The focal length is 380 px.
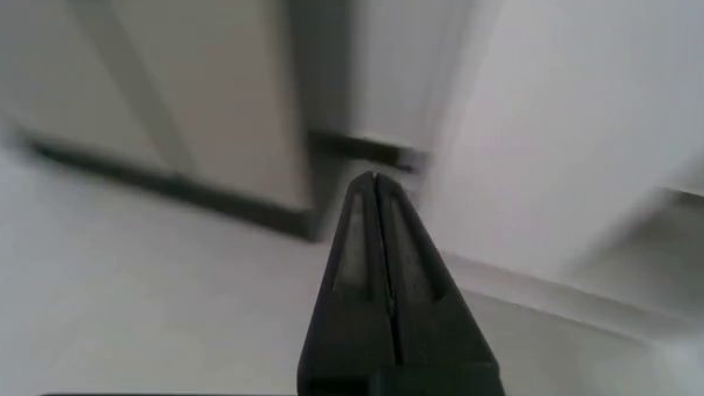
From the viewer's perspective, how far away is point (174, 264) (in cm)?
69.5

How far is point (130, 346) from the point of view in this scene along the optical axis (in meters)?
0.63

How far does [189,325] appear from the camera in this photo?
2.099 feet

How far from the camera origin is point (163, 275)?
68.8cm

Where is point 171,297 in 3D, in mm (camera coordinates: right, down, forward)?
(-322, 177, 668)

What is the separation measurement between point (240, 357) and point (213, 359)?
44 millimetres

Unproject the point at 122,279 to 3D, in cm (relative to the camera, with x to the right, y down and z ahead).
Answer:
(-42.6, 15.1, 68.8)

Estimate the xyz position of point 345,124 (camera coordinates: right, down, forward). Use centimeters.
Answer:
(-1.0, -10.9, 56.4)

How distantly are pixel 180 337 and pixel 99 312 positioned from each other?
167 millimetres

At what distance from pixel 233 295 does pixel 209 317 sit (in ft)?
0.17

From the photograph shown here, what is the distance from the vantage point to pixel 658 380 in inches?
21.50

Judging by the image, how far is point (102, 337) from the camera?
0.64 metres

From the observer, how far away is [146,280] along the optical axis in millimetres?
685

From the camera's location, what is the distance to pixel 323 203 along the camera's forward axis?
56.9cm

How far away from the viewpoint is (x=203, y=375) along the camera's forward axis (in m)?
0.60
